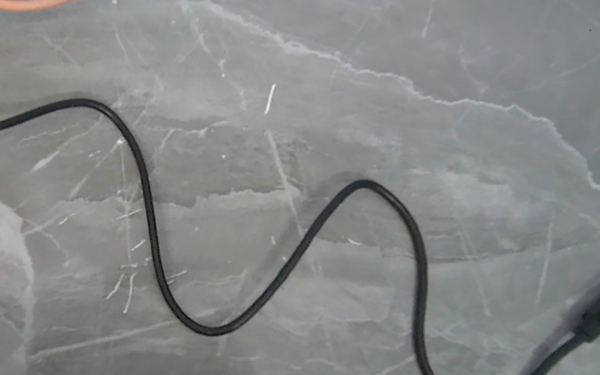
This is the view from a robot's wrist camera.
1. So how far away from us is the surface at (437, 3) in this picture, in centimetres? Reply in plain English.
Relative to the camera, the surface at (437, 3) sits at a depth of 23.3 centimetres.
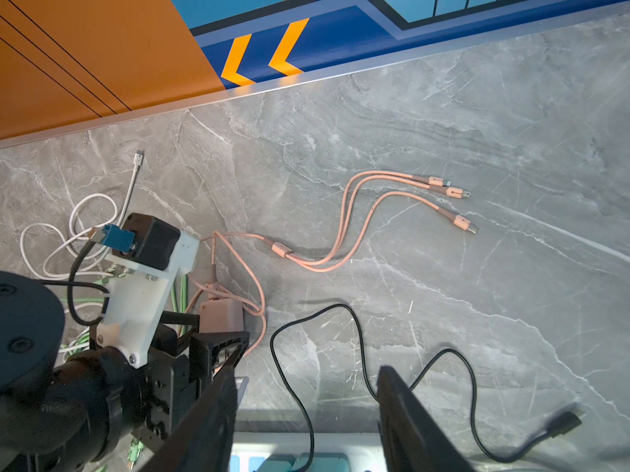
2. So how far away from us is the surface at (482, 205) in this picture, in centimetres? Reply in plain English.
Relative to the camera, the surface at (482, 205) sits at a depth of 27.4 centimetres.
